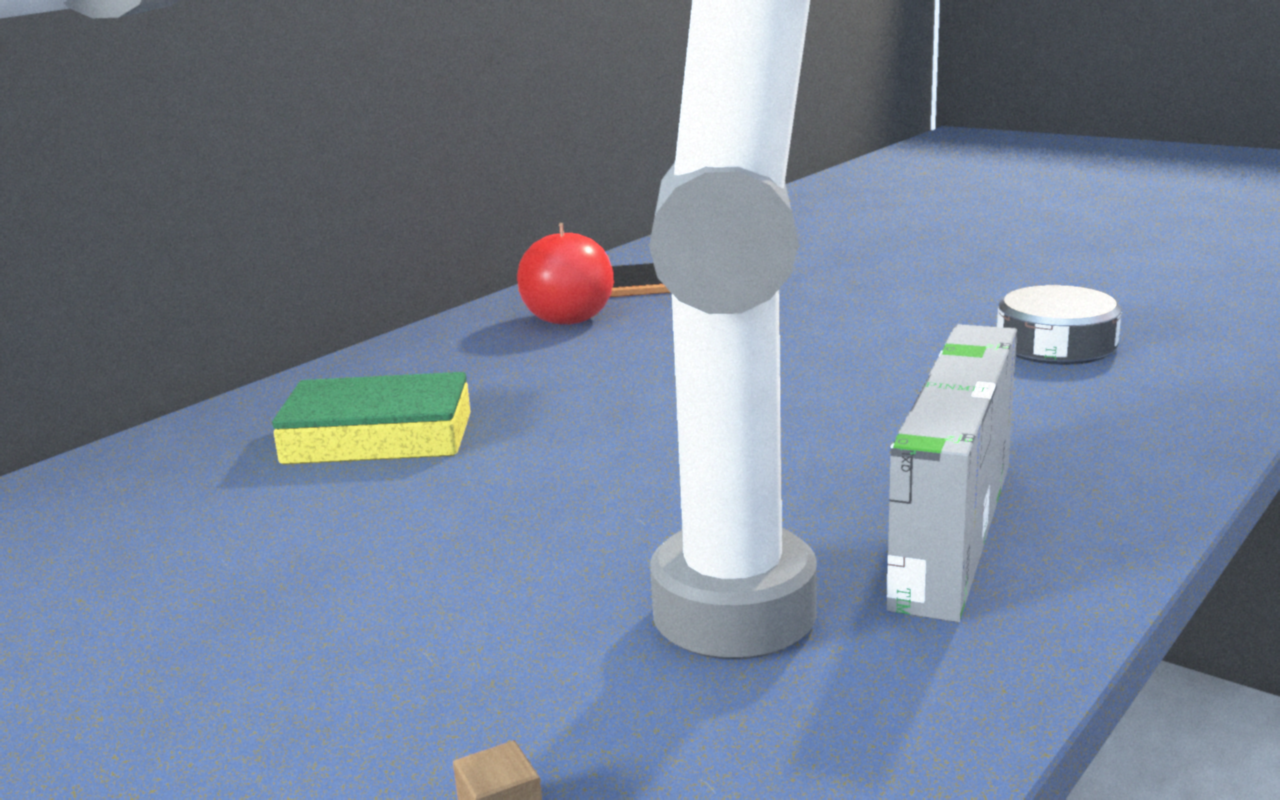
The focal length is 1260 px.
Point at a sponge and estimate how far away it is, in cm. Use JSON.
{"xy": [373, 418], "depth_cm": 78.8}
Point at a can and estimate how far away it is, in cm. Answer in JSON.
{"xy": [1061, 324], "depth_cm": 87.8}
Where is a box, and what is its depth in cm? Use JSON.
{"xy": [950, 473], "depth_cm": 56.4}
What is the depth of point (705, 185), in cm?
49.5
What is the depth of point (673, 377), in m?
0.909
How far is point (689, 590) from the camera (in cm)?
56.6
